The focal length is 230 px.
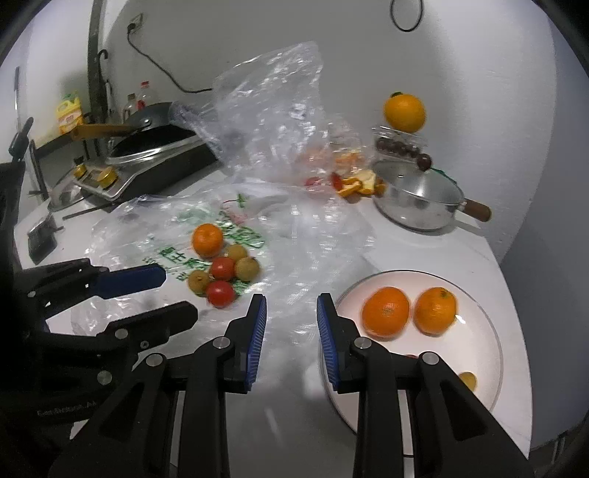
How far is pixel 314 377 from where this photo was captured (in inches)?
6.19

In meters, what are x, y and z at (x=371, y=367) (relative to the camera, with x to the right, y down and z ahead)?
(0.027, 0.042, 0.064)

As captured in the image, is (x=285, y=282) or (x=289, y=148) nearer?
(x=285, y=282)

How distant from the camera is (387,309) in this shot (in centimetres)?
16.0

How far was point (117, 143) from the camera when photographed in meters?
0.43

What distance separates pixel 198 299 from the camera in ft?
0.70

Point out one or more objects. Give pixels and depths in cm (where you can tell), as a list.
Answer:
- small yellowish fruit (468, 380)
- wooden handle (476, 211): 28.3 cm
- steel countertop cooker (154, 161): 33.2 cm
- large orange (404, 111): 36.9 cm
- round white plate (482, 353)
- dark wok (147, 121): 41.7 cm

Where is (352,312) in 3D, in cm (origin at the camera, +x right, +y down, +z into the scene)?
(5.3, 6.2, 18.5)

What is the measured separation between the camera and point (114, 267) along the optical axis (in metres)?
0.22

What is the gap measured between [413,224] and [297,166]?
0.20m

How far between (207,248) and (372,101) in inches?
21.05

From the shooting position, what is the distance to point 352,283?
0.650ft

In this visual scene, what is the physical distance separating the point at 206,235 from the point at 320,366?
0.598 ft

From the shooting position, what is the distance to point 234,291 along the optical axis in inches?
8.21

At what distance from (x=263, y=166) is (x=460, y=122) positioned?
0.54m

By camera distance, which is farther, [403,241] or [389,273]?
[403,241]

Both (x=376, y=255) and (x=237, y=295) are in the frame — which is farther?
(x=376, y=255)

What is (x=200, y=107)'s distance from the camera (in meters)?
0.46
